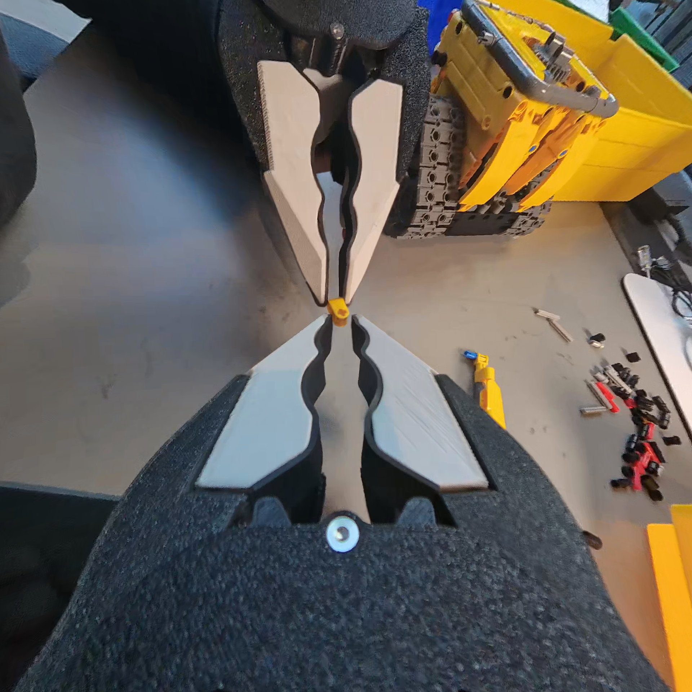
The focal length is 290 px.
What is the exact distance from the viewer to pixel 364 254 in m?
0.147

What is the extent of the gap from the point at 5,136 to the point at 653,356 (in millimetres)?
505

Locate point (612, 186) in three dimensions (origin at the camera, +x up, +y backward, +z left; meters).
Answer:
(0.199, -0.363, -0.334)

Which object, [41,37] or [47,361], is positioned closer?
[47,361]

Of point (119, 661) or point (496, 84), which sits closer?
point (119, 661)

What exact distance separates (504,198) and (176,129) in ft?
0.852

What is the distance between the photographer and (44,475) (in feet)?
0.387

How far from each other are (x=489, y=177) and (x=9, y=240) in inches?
10.82

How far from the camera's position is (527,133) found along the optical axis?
174 mm

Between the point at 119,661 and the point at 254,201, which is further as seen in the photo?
the point at 254,201

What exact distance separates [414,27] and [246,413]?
0.179 m

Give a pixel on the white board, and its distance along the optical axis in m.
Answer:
(662, 337), 0.297 m

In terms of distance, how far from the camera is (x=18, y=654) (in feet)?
0.280

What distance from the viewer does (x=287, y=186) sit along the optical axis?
0.422 ft

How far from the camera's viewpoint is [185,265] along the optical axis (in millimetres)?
174

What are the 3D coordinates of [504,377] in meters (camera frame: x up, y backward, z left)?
(-0.023, -0.215, -0.118)

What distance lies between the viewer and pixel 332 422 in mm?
163

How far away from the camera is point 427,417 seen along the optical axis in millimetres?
79
